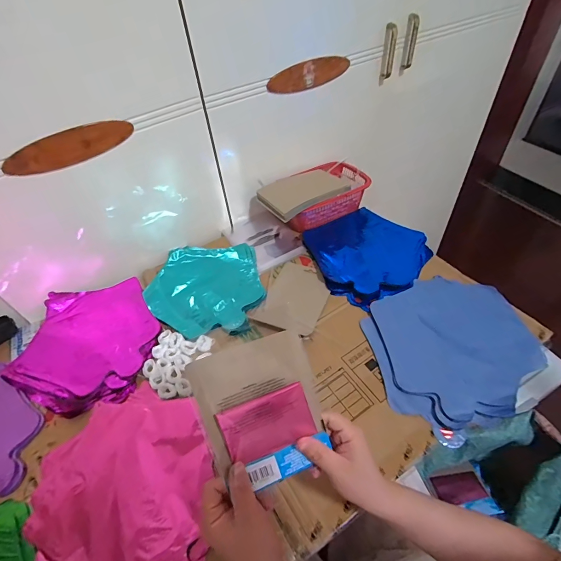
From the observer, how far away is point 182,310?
62.9 centimetres

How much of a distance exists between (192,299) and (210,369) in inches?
12.85

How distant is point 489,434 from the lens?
0.717 metres

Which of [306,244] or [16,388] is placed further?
[306,244]

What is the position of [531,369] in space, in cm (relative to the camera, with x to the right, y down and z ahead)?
(40.0, 14.2, 53.3)

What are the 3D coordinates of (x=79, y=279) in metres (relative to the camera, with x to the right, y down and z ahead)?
(-0.394, -0.001, 0.655)

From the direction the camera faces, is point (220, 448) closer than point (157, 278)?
Yes

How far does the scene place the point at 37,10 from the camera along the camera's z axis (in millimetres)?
548

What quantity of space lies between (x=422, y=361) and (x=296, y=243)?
35.9 cm

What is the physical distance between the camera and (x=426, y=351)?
1.937 feet

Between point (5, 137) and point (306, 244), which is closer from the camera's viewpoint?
point (5, 137)

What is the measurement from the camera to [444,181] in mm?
1305

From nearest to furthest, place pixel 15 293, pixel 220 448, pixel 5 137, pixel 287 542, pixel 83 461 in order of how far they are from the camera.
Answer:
pixel 220 448 < pixel 287 542 < pixel 83 461 < pixel 5 137 < pixel 15 293

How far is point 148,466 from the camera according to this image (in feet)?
1.479

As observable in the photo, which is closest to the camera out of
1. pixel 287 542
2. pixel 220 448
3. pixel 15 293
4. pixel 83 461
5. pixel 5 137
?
pixel 220 448

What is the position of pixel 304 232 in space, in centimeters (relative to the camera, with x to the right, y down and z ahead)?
(5.5, -10.9, 76.7)

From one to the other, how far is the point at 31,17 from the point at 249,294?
583 millimetres

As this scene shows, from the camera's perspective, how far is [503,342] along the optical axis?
557mm

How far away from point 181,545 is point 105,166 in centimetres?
58.8

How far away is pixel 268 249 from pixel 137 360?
427 mm

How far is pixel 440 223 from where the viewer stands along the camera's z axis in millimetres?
1398

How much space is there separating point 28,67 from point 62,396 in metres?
0.548

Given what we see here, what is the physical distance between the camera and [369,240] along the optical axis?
760 mm
